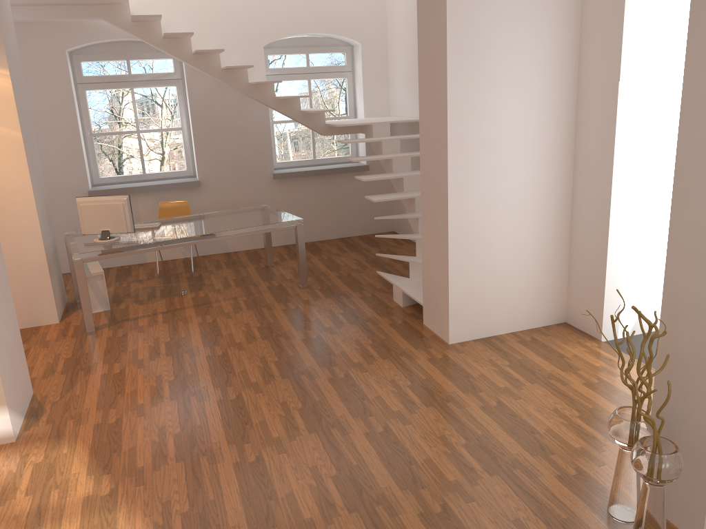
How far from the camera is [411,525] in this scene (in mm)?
2957

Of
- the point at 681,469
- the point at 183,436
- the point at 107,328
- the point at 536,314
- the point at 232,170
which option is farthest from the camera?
the point at 232,170

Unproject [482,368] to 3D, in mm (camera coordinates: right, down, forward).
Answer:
(956, 772, 4520)

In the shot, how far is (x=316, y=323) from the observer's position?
18.3ft

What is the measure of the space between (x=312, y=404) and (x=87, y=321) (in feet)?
8.69

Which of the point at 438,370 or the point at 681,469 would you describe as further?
the point at 438,370

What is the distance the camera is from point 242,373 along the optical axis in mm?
4645

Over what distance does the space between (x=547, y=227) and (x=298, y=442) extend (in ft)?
8.83

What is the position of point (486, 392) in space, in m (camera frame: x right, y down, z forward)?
(0.91, 0.87, 4.18)

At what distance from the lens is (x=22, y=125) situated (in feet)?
18.1

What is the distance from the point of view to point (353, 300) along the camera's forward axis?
611 centimetres

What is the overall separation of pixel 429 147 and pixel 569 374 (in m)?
2.00

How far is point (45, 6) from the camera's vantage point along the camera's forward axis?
629cm

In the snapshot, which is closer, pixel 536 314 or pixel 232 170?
pixel 536 314

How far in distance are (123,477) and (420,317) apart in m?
2.95

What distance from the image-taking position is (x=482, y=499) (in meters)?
3.11

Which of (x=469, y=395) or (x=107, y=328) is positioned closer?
(x=469, y=395)

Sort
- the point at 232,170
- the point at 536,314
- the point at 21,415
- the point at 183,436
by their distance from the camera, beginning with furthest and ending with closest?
the point at 232,170 → the point at 536,314 → the point at 21,415 → the point at 183,436

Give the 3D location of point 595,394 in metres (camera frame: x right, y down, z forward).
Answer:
(1.62, 0.87, 4.08)

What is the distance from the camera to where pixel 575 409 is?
3902 millimetres

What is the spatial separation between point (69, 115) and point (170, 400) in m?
4.48

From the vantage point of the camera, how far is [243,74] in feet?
23.2

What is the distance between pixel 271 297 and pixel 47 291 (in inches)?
83.8
